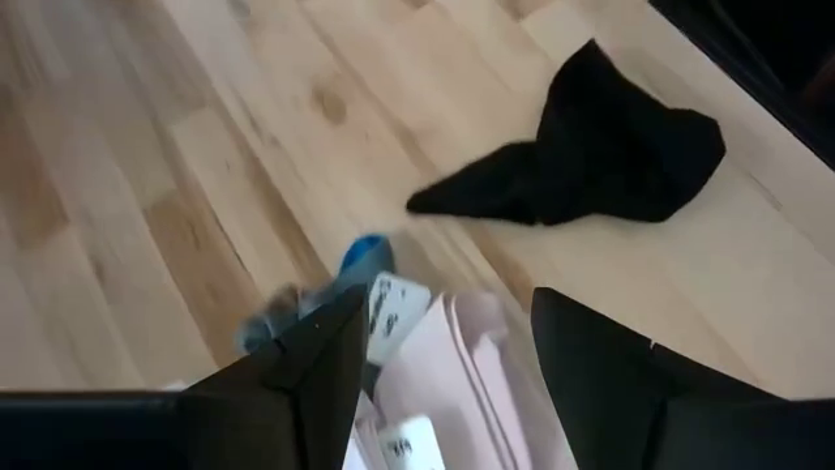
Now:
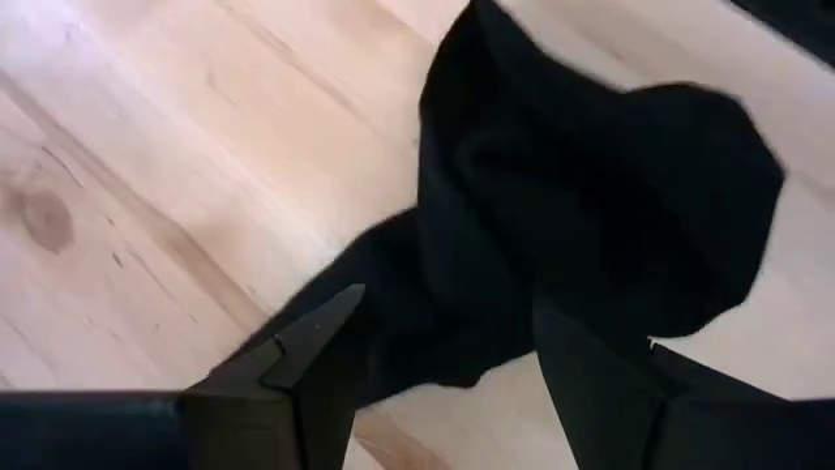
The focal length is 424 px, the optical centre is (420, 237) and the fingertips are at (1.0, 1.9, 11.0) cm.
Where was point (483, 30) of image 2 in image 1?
[591, 61]
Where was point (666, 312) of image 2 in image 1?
[648, 210]
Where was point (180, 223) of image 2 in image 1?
[406, 125]
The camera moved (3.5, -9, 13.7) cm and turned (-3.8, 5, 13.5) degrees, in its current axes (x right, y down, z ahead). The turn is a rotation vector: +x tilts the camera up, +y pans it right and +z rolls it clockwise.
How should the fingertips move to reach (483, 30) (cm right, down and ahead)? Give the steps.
Same point in image 1: (591, 61)
Lens distortion: small, but there's too little parallax to triangulate reliably
Depth ≈ 16.7 cm
Right of the camera = (x - centre x) · depth / focal length = (483 - 420) · 16.7 / 424 = 2.5 cm
Down from the camera = (y - centre y) · depth / focal length = (30 - 237) · 16.7 / 424 = -8.2 cm
From the fingertips = (right, down, depth) - fingertips = (2.5, -8.2, 16.7) - (1.0, 1.9, 11.0) = (1.5, -10.1, 5.7) cm
Would the fingertips close on that exact spot? no
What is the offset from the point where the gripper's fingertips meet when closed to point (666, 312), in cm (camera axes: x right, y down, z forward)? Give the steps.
Same point in image 1: (648, 210)
Lens distortion: small
With the camera's turn undone = (648, 210) rotated by (3.8, -5, -13.5) degrees = (589, 137)
Parallax in y = 137 - 312 = -175 px
Pixels from centre = 137 - 237 = -100 px
Depth = (focal length · move down - pixels from centre · move ahead) / parallax = (424 · (-9) - (-100) · 13.7) / (-175) = (-3816 - (-1370)) / (-175) = -2446 / (-175) = 14.0 cm
Right of the camera = (x - centre x) · depth / focal length = (666 - 420) · 14.0 / 424 = 8.1 cm
Down from the camera = (y - centre y) · depth / focal length = (312 - 237) · 14.0 / 424 = 2.5 cm
From the fingertips = (right, down, depth) - fingertips = (8.1, 2.5, 14.0) - (1.0, 1.9, 11.0) = (7.1, 0.6, 3.0) cm
Would the fingertips close on that exact spot? no
